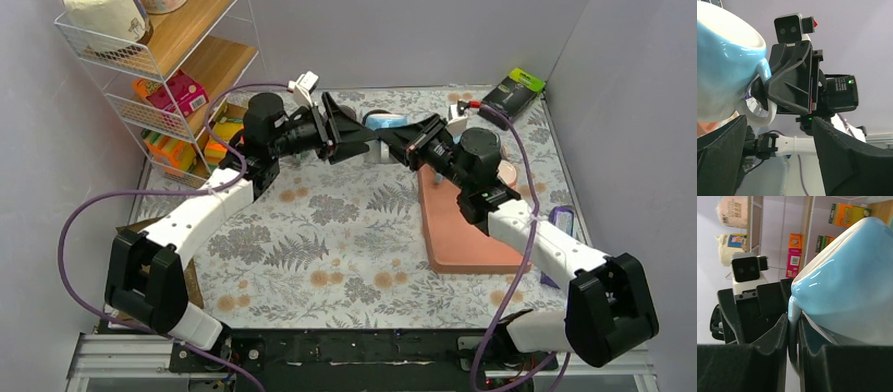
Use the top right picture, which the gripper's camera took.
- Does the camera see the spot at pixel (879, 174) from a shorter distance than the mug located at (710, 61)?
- yes
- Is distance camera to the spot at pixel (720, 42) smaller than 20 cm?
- yes
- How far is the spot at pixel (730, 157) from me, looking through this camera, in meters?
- Close to 0.098 m.
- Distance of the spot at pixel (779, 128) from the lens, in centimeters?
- I'd say 92.3 cm.
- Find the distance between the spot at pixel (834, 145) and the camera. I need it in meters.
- 0.089 m or so.
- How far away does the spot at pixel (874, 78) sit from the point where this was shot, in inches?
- The spot at pixel (874, 78) sits about 27.3 in away.
